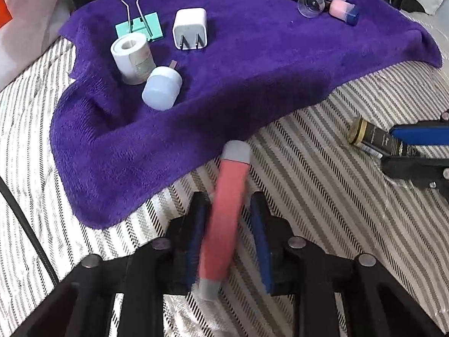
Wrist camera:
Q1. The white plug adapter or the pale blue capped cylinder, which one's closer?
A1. the pale blue capped cylinder

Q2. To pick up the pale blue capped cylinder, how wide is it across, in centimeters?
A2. roughly 2.3 centimeters

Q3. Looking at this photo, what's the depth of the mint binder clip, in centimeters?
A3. roughly 18.5 centimeters

